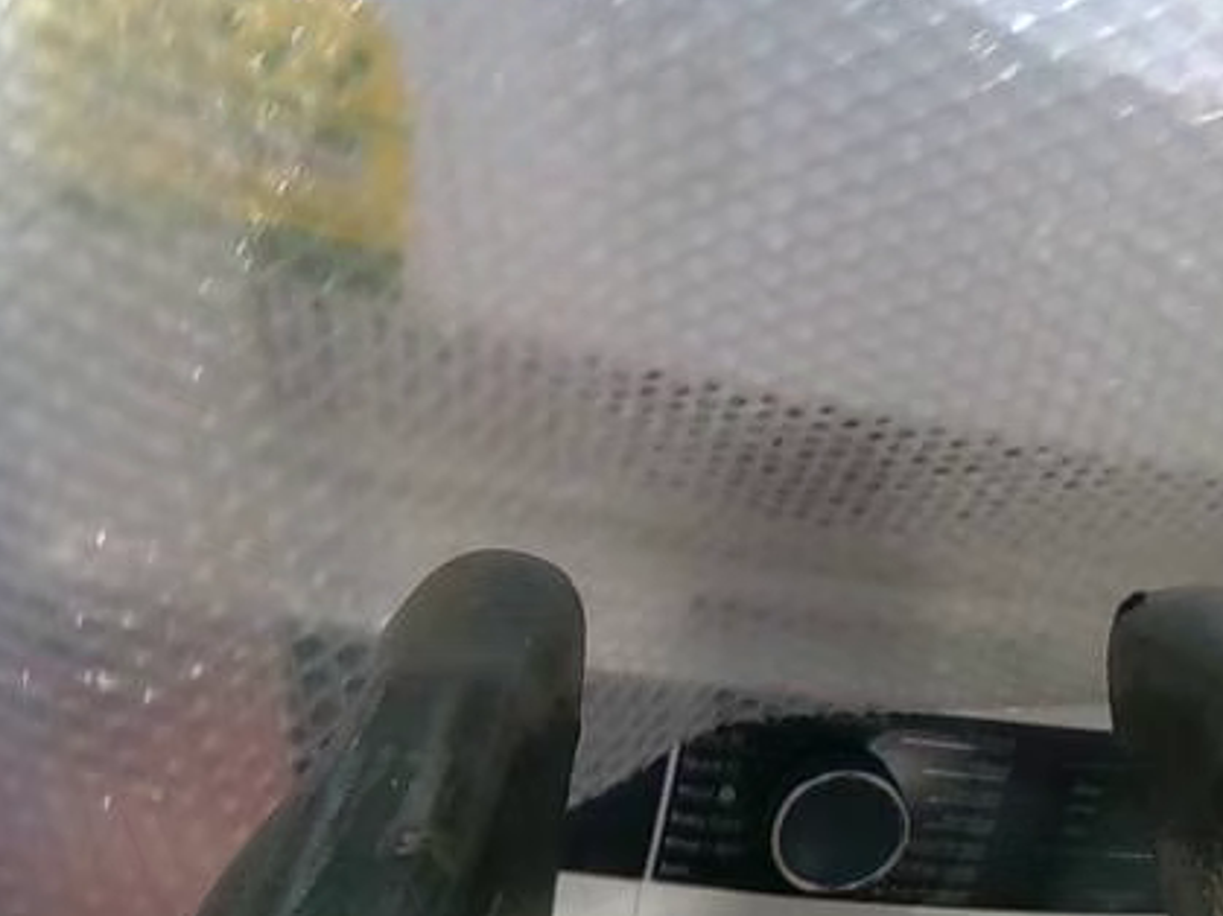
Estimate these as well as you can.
Is the claim 'the control dial is not on the right side of the photo' correct? Return JSON. -> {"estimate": "no"}
Is it false that the control dial sits right of the photo's centre? Return JSON. -> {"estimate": "no"}
Would you need to add to the bubble wrap at (894, 229)'s x-coordinate to reach the centre's x? Return JSON. -> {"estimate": "no"}
